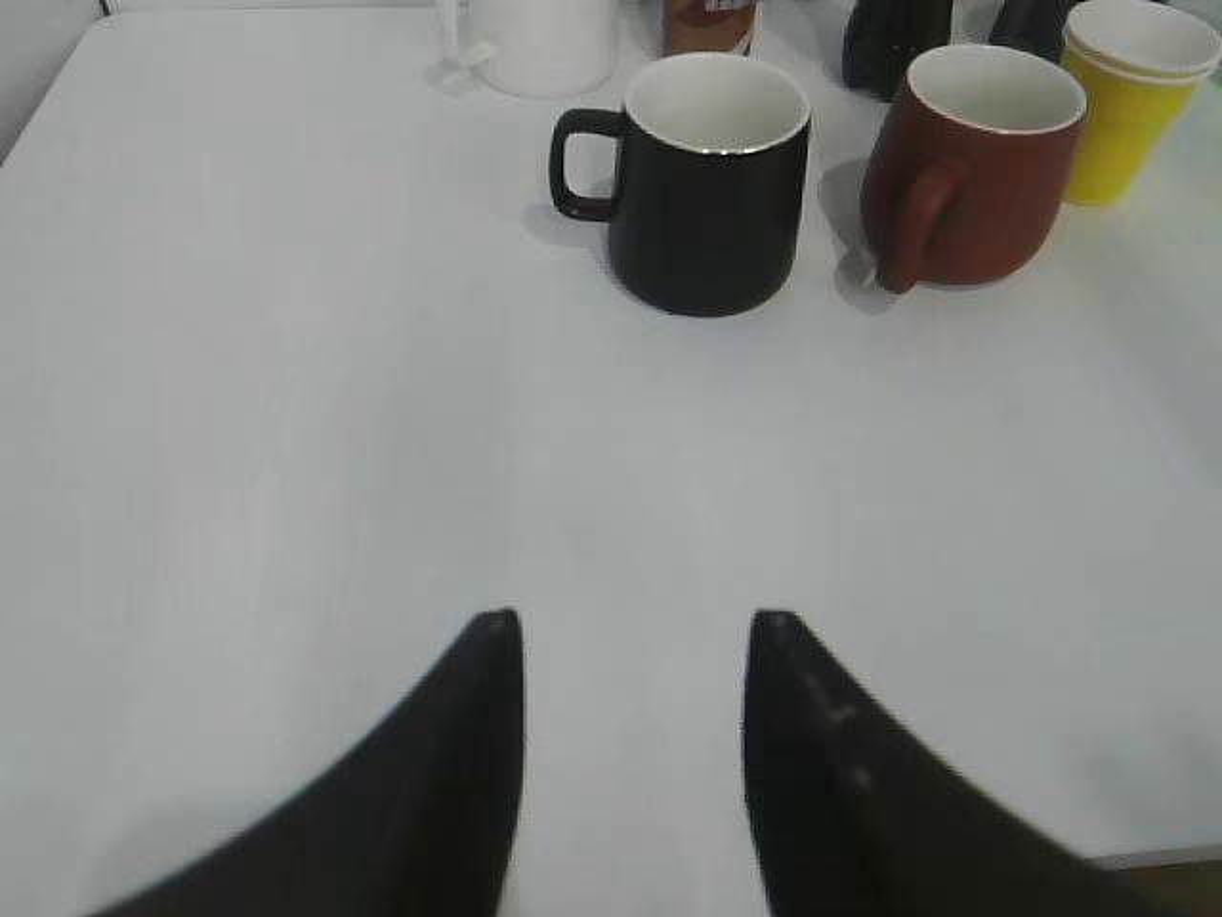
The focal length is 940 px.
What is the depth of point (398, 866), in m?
0.07
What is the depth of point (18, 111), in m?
0.56
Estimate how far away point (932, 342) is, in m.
0.42
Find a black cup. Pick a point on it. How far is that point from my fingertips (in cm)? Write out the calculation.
Where the fingertips would meet: pixel (632, 704), depth ≈ 12.0 cm
Black cup: pixel (697, 176), depth ≈ 38.4 cm
Forward = object depth − fingertip depth = 38.4 − 12.0 = 26.4 cm
Right of the fingertips ≈ 3.3 cm
Down from the fingertips ≈ -13.8 cm
Distance = √(forward² + right² + down²) = √(26.4² + 3.3² + (-13.8)²) = 30.0 cm
